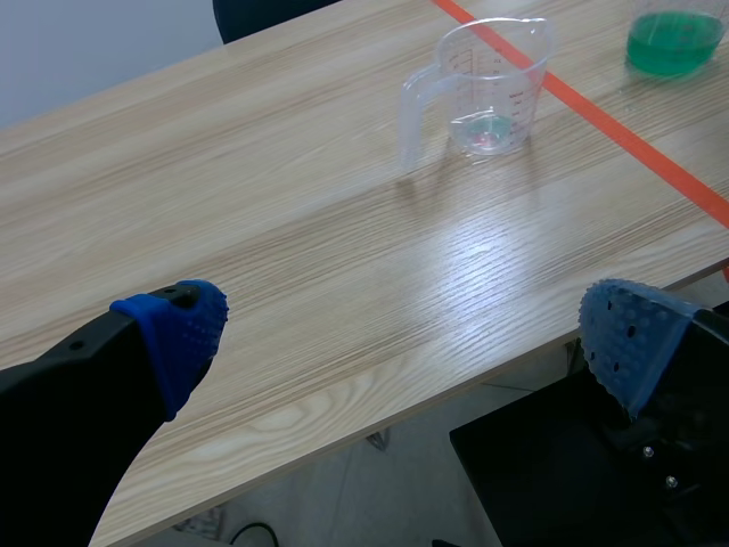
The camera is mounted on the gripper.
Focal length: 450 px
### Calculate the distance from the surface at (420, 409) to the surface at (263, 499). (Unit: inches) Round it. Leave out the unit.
32

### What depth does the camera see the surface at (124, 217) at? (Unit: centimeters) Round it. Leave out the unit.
45

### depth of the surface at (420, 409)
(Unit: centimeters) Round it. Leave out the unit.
29

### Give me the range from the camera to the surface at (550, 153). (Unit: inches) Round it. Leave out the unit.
15

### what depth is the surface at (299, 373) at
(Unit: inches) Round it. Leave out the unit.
12

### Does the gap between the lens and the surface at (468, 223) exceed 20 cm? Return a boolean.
true

